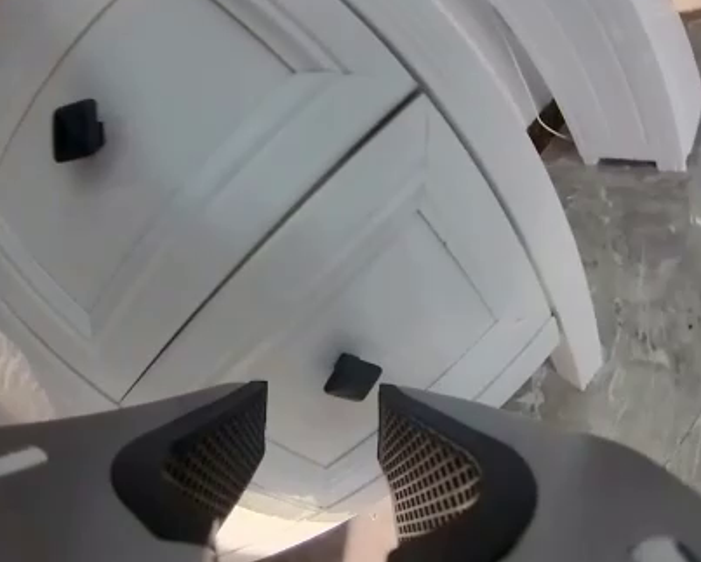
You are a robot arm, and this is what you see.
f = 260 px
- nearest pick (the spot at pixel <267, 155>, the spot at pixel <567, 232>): the spot at pixel <267, 155>
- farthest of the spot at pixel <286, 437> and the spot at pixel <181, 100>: the spot at pixel <286, 437>
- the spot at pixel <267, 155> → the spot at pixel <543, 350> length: 0.297 metres
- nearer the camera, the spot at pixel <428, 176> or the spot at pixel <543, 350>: the spot at pixel <428, 176>
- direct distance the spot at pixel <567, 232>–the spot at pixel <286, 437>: 0.293 metres
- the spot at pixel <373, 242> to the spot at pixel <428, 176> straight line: 0.052 metres
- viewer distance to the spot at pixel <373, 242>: 0.150 metres
